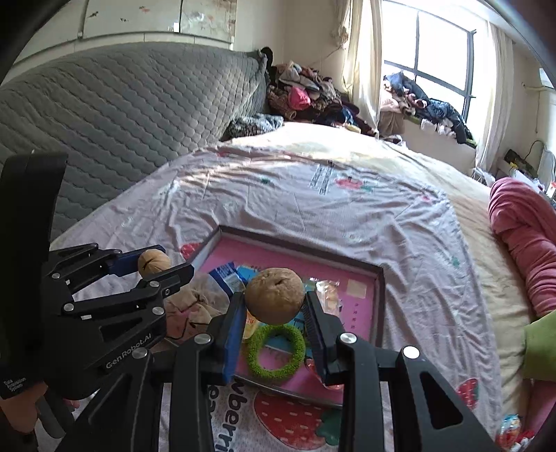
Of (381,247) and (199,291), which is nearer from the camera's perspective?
(199,291)

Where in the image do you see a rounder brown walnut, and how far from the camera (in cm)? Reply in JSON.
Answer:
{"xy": [274, 300], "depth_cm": 10.3}

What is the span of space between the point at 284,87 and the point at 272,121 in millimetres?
559

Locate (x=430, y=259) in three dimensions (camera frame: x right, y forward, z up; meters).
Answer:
(0.326, 0.365, -0.035)

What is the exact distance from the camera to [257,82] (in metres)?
1.15

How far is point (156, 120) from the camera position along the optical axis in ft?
2.07

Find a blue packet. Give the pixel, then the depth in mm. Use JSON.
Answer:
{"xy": [225, 276], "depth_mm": 305}

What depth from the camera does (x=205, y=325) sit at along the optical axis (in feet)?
0.77

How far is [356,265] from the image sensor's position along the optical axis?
0.34 meters

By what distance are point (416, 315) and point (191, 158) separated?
2.601 ft

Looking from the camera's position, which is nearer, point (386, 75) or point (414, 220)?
point (414, 220)

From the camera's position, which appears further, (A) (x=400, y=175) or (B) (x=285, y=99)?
(B) (x=285, y=99)

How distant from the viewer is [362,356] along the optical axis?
0.219ft

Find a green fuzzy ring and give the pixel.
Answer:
(276, 351)

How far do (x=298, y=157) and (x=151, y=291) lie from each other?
706 mm

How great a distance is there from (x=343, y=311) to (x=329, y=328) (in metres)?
0.23

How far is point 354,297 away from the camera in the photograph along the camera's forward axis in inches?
12.16

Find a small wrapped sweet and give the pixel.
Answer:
(509, 429)

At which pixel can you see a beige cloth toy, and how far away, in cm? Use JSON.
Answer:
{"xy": [189, 306], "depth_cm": 24.0}

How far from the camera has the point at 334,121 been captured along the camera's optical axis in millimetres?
1477

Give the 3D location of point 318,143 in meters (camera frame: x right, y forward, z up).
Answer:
(0.207, 0.956, 0.492)

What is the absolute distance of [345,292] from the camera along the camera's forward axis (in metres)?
0.32
